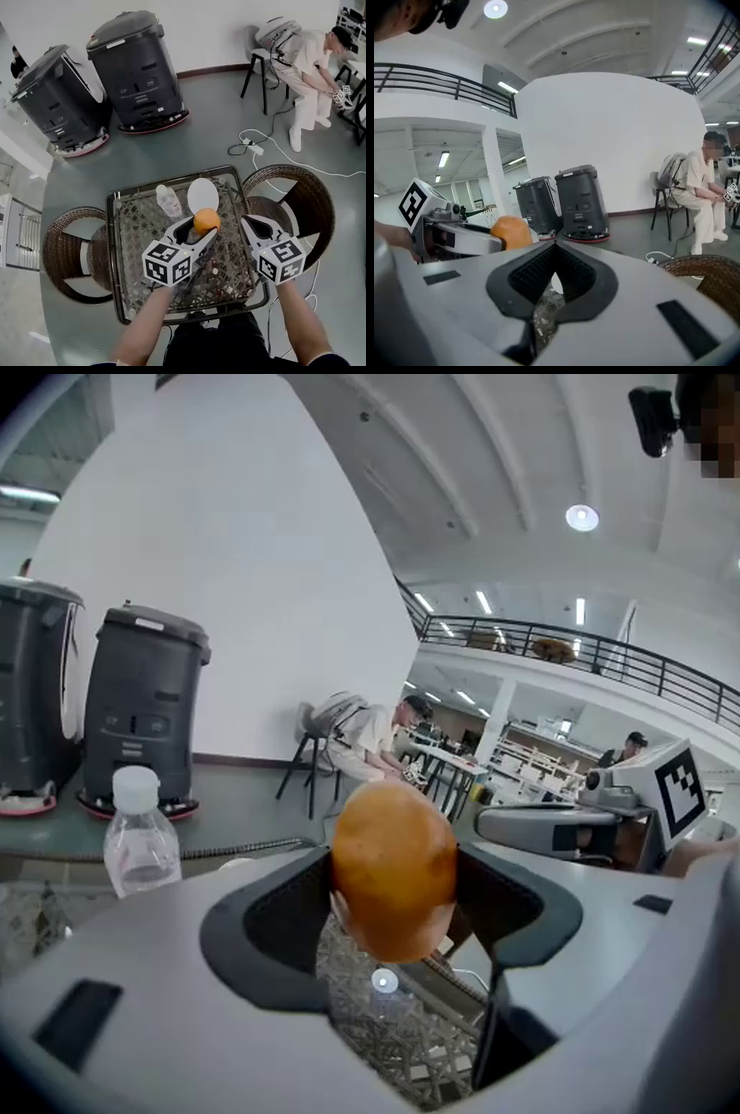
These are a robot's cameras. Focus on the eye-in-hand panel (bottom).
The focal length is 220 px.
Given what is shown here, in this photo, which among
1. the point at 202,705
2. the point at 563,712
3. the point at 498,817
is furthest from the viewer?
the point at 563,712

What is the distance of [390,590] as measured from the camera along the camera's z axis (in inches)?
86.65

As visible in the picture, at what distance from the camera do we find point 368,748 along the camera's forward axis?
4.876 ft

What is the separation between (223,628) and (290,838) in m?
1.59

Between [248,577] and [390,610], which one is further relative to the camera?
[390,610]

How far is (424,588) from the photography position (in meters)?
6.14

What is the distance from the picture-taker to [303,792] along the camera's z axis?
1.92m

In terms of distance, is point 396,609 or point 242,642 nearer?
point 242,642

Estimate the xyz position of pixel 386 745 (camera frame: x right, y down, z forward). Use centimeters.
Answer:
(13.0, 0.6, 171.8)

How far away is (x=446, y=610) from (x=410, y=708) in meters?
7.50

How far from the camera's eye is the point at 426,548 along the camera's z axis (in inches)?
191.38

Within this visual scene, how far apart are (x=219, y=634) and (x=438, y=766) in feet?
7.90

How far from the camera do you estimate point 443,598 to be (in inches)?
248.46

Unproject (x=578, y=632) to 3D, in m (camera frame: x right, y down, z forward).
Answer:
(3.841, -2.140, 2.771)

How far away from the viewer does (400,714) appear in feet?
5.17

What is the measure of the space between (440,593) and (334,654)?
6167 mm

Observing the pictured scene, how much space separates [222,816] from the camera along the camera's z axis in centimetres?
123.4

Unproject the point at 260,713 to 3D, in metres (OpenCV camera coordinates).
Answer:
(-0.993, -0.279, 1.892)

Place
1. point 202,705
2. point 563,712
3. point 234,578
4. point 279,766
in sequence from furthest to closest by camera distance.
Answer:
1. point 563,712
2. point 279,766
3. point 202,705
4. point 234,578

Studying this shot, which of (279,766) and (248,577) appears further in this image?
(279,766)

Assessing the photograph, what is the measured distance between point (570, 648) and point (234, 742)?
5393 mm

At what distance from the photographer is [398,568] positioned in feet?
18.63

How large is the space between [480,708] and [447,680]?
1.62 meters
